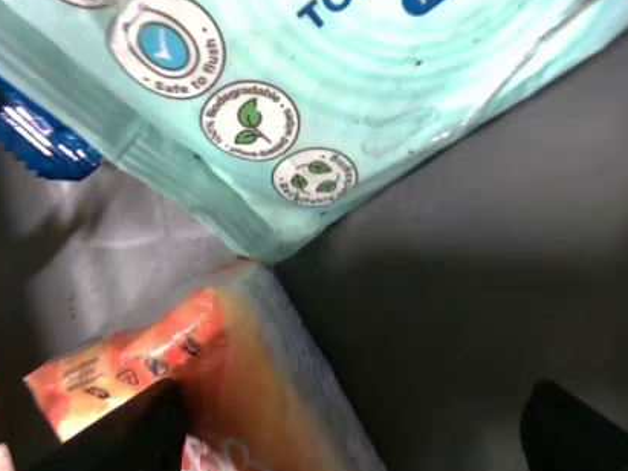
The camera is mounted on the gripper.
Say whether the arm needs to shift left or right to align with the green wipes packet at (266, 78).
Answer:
Easy: left.
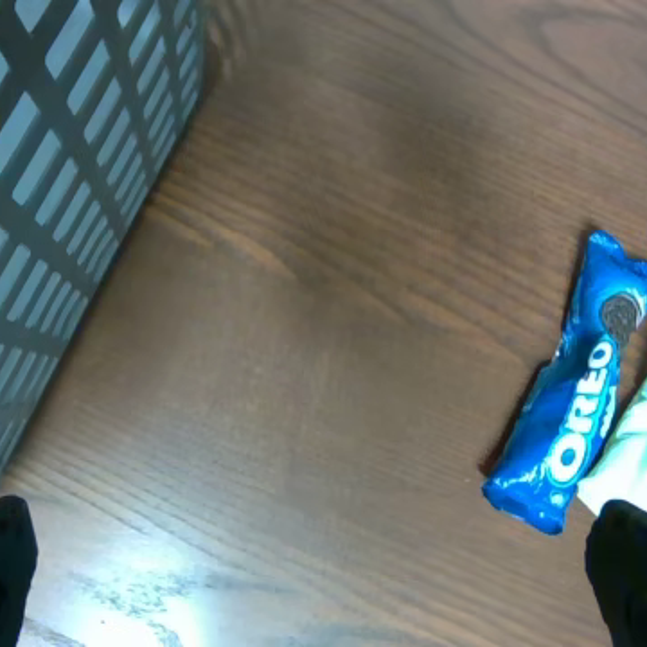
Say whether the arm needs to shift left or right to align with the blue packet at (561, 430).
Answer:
Easy: right.
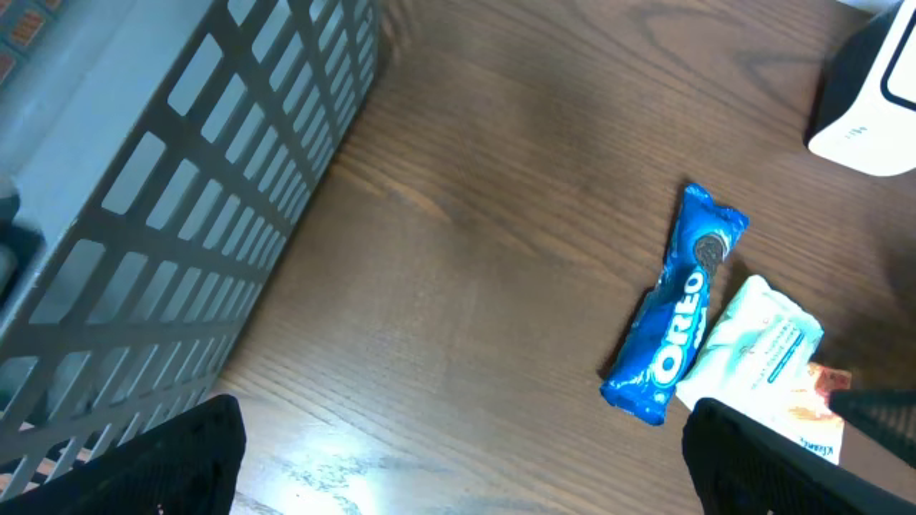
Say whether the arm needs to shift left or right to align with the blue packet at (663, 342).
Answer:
Easy: right.
